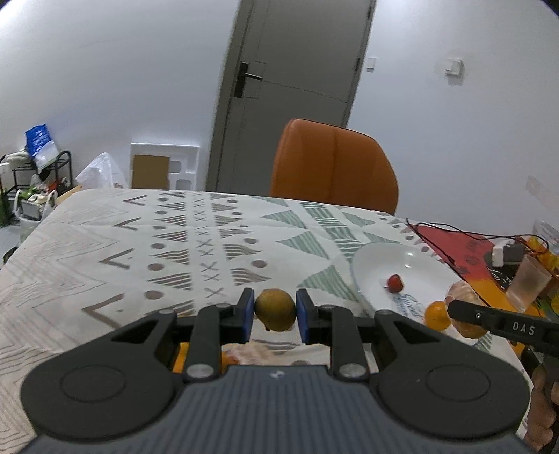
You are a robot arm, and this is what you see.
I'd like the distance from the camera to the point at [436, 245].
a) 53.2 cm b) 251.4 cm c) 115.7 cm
a)

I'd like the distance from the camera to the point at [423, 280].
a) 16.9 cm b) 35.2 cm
b)

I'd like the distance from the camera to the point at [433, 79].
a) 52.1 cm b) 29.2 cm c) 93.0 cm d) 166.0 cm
c)

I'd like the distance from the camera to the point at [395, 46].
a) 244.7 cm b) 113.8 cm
b)

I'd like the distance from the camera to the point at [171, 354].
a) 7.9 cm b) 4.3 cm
a)

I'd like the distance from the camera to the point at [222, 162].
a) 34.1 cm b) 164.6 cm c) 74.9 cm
b)

